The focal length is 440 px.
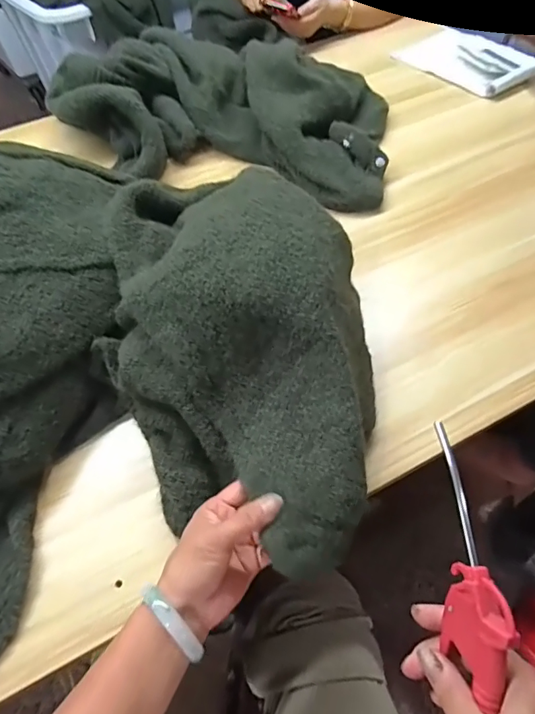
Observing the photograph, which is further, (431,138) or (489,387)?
(431,138)

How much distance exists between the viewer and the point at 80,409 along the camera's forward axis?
49.3cm

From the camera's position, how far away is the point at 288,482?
1.230 ft

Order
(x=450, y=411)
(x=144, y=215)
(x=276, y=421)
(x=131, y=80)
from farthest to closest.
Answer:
(x=131, y=80)
(x=144, y=215)
(x=450, y=411)
(x=276, y=421)

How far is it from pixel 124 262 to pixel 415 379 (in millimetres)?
370

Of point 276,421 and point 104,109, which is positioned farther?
point 104,109

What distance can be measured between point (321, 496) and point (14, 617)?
296 millimetres

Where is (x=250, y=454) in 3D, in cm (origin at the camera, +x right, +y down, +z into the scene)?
(-1.6, 9.0, 41.2)

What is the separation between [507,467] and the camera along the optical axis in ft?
3.015

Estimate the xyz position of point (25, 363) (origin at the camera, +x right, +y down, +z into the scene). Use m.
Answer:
(-0.244, 0.007, 0.447)

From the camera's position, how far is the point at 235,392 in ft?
1.446

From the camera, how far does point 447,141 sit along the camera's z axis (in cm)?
79.8

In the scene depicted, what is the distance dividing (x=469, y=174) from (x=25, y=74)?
7.986 ft

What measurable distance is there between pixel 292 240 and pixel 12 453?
13.86 inches

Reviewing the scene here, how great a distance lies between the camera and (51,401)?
18.21 inches

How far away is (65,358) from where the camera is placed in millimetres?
469

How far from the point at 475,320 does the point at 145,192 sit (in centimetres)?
45.8

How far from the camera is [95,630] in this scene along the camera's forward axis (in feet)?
1.295

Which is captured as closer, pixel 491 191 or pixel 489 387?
pixel 489 387

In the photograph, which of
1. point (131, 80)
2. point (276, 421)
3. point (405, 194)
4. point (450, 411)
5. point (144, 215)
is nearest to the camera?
point (276, 421)

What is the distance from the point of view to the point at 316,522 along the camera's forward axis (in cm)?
36.3

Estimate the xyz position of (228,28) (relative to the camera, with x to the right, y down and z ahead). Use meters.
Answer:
(-0.100, -0.834, 1.126)
